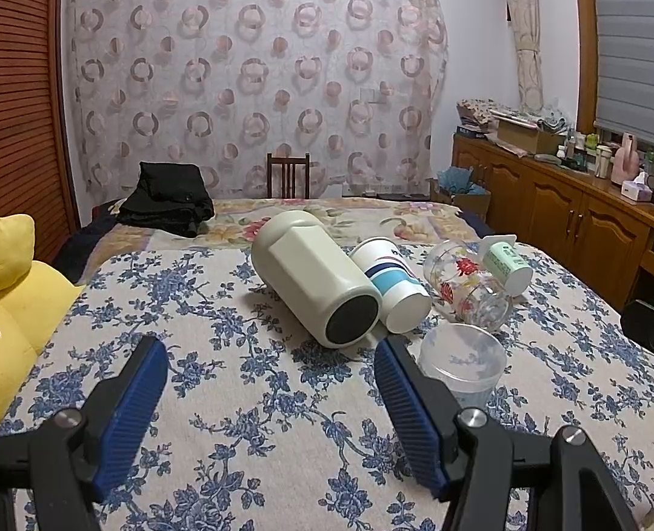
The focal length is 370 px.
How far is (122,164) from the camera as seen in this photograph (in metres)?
1.904

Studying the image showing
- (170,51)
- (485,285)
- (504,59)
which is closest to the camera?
(485,285)

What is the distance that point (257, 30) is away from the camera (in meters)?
1.746

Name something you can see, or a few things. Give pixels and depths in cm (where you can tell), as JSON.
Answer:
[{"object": "cream tumbler", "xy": [316, 287], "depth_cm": 31.4}, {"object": "black bag", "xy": [167, 199], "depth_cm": 118.9}, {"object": "chair", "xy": [288, 174], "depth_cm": 215.0}, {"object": "clear cup", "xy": [461, 368]}]

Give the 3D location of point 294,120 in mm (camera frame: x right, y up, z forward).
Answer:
(-173, 829, 2026)

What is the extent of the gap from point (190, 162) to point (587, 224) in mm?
2063

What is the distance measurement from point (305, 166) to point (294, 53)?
0.675 m

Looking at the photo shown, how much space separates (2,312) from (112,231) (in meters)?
0.649

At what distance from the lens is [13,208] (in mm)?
734

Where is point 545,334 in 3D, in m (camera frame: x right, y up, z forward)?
(0.249, -0.079, 0.363)

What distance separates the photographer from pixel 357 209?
1.481m

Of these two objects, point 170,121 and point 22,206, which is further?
point 170,121

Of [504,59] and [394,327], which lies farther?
[504,59]

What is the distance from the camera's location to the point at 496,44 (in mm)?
2008

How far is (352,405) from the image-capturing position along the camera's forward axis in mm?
276

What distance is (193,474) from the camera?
0.204 metres

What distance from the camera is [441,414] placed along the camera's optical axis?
0.081 meters

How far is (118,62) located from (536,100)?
8.024 feet
